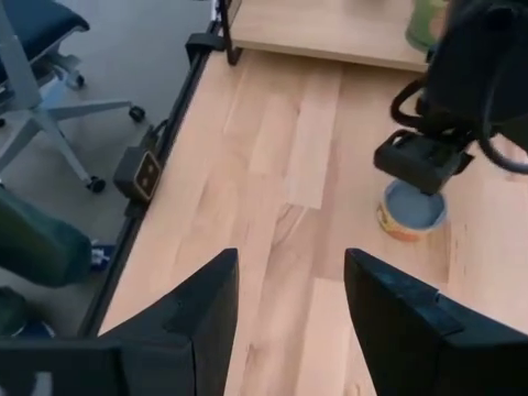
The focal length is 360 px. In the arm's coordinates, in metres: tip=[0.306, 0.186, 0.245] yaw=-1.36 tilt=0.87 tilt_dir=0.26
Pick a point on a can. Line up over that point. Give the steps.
Can: at (410, 209)
Going straight down, the gripper lands at: (286, 356)
Offset right in the picture: about 0.130 m
Offset up in the picture: about 0.137 m
Picture right, in the arm's axes = (cos(yaw), sin(yaw)) = (cos(-1.36), sin(-1.36)) = (0.209, -0.978)
Picture up, in the arm's axes = (-sin(yaw), cos(yaw)) = (0.978, 0.209)
Move = offset right * picture right + offset up * picture up = 0.130 * (0.209, -0.978) + 0.137 * (0.978, 0.209) = (0.161, -0.099) m
Goal = tip + move = (0.306, 0.186) + (0.161, -0.099) = (0.467, 0.087) m
Distance to move = sqrt(0.161^2 + (-0.099)^2) = 0.189 m
Lined up before moving (within 0.02 m)? 0.189 >= 0.02, so no
